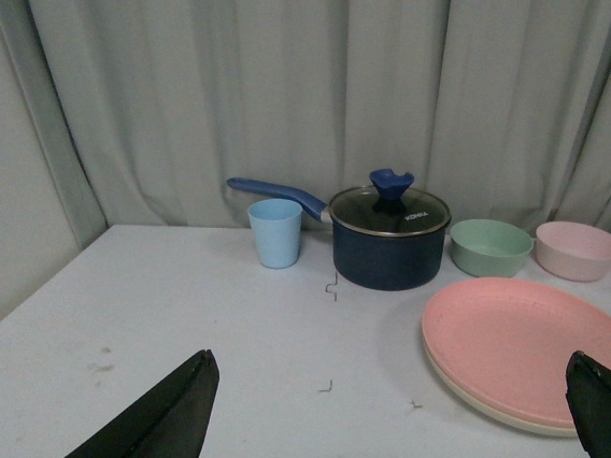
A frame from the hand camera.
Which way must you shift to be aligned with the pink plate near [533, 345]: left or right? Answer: right
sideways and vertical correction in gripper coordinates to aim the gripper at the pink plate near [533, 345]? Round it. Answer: right by 20 cm and down by 25 cm
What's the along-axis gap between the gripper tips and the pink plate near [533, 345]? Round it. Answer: 29 cm
